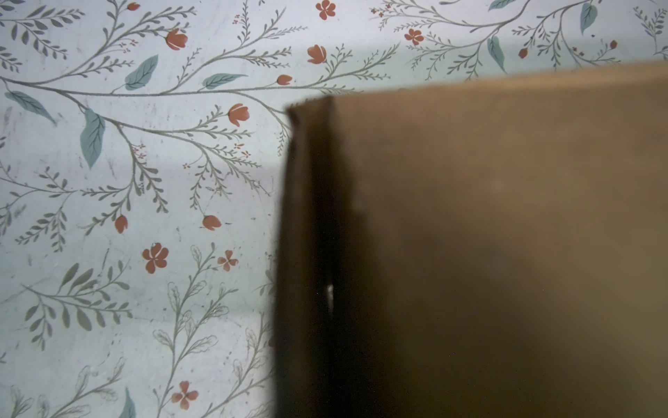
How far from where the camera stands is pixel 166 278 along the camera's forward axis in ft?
0.49

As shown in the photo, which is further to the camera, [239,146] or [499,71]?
[499,71]

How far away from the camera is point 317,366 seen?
0.244ft

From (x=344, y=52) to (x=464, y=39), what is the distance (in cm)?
10.0

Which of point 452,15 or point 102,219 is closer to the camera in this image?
point 102,219

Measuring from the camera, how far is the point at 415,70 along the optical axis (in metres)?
0.18

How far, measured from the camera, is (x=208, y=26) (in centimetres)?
17.9

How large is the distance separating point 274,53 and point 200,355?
0.20m

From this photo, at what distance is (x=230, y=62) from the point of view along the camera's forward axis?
0.18m

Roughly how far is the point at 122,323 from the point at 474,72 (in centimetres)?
29.7

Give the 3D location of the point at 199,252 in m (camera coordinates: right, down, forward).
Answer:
(-0.088, 0.026, 0.152)

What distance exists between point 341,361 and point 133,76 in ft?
0.72

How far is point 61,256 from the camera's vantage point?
14.7 centimetres

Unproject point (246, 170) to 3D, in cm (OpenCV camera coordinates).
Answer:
(-6.1, -2.5, 16.3)

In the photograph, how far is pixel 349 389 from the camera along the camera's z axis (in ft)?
0.21

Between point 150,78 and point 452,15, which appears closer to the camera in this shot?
point 150,78

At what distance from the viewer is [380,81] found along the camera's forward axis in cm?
18.1
